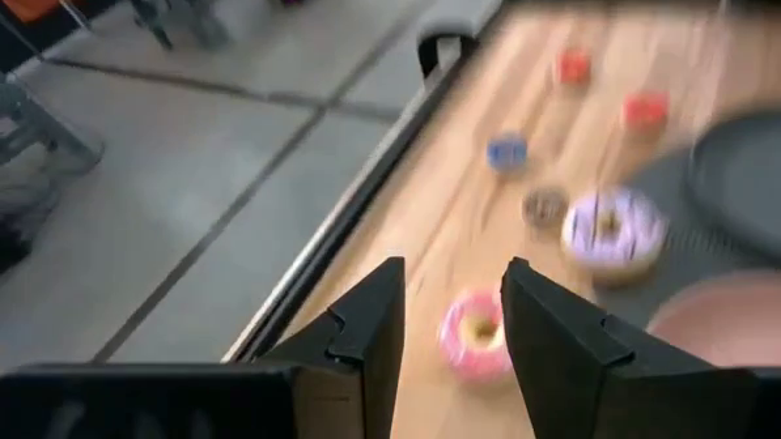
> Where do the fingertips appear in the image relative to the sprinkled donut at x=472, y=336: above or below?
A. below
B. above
B
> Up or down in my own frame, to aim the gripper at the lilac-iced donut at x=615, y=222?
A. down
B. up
A
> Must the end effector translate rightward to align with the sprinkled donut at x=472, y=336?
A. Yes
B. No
A
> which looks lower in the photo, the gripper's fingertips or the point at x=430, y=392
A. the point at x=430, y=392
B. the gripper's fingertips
A
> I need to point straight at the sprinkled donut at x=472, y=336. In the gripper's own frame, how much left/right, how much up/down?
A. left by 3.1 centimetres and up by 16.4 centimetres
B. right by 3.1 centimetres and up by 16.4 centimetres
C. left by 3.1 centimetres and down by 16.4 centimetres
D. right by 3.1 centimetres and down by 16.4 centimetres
D
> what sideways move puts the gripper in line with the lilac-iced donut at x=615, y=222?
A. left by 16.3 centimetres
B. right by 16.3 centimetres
B
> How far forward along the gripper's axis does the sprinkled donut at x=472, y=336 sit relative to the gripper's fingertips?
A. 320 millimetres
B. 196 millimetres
B
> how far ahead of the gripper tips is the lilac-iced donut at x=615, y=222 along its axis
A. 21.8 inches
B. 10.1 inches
B
